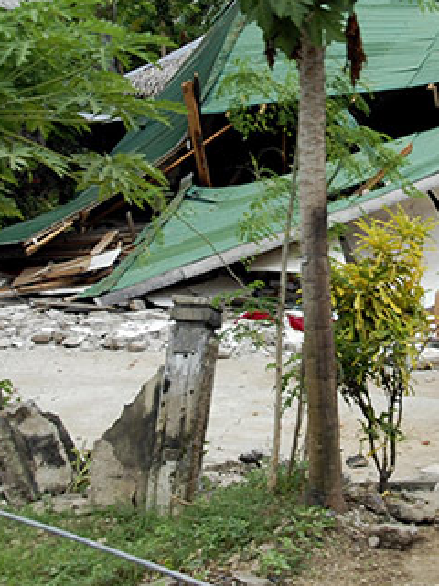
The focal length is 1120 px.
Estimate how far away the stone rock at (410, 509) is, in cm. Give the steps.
Endpoints: (385, 504), (437, 516)
Actual size ~ 29.1 cm
Apparent size = sqrt((437 - 385)**2 + (516 - 504)**2) = 53 px
Distance = focal length * actual size / apparent size = 1120 * 29.1 / 53 = 614.9 cm
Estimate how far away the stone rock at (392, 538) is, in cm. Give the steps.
Endpoints: (366, 536), (419, 538)
Actual size ~ 27.1 cm
Apparent size = sqrt((419 - 366)**2 + (538 - 536)**2) = 53 px
Distance = focal length * actual size / apparent size = 1120 * 27.1 / 53 = 572.7 cm
